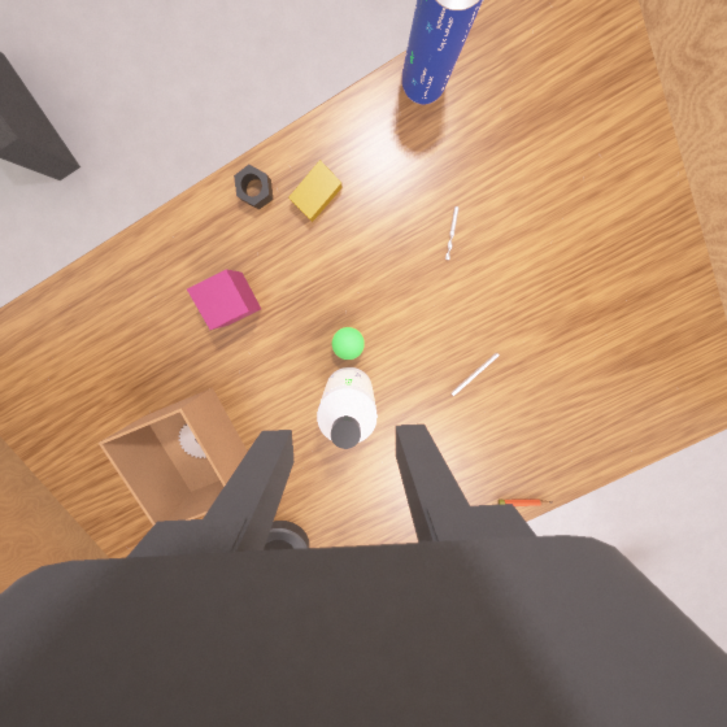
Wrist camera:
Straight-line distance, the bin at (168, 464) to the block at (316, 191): 43 centimeters.
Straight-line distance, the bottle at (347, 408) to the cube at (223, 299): 19 centimeters.
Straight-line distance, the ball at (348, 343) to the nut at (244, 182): 23 centimeters.
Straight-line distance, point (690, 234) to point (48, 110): 185 centimeters.
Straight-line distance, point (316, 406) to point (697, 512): 215 centimeters.
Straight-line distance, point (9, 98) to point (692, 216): 178 centimeters.
